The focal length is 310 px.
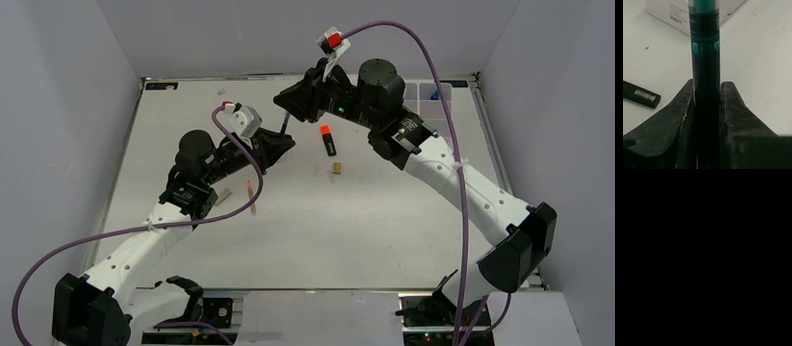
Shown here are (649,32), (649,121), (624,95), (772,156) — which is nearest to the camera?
(772,156)

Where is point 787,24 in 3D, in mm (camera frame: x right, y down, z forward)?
(163, -122, 605)

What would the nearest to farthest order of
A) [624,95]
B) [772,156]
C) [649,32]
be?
[772,156] → [624,95] → [649,32]

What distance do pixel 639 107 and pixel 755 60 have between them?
21.6 centimetres

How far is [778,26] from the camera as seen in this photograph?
0.599m

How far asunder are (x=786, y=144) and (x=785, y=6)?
2.121ft

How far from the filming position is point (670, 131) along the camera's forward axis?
0.087 m

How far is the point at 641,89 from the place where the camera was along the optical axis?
0.485 meters

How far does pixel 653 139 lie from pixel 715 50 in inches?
1.44

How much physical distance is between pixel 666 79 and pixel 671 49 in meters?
0.067

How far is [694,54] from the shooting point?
0.103 metres

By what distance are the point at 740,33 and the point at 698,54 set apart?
496mm

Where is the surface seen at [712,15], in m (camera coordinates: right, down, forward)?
(0.001, -0.022, 0.094)

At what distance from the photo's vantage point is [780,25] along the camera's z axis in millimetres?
601

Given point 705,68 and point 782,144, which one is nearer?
point 782,144

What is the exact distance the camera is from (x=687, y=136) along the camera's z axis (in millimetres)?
90

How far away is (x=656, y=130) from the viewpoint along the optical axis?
0.089 m

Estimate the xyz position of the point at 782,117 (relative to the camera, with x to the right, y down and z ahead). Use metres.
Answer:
(0.117, 0.052, 0.479)

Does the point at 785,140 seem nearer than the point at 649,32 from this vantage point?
Yes

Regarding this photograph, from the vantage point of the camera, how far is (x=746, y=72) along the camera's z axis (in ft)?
1.738

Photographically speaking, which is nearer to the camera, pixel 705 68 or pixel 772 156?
pixel 772 156

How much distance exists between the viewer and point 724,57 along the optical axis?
1.796 ft

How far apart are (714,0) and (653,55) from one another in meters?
0.463
